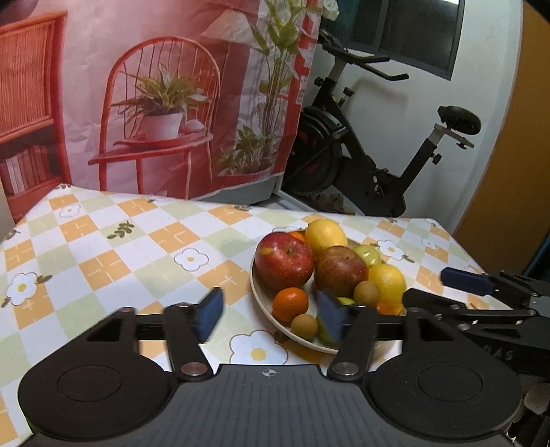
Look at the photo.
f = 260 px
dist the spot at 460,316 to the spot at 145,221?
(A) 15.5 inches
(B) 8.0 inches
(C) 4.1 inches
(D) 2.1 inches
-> (A)
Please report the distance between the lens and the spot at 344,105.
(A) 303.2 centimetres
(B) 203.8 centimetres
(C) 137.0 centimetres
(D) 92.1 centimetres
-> (C)
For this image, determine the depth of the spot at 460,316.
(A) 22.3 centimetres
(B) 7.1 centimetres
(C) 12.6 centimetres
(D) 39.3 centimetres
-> (C)
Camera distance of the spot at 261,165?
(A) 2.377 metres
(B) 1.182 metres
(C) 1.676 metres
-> (B)
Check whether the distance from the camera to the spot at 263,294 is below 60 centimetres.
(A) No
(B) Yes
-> (B)
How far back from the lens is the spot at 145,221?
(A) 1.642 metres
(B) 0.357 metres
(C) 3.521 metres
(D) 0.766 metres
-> (B)
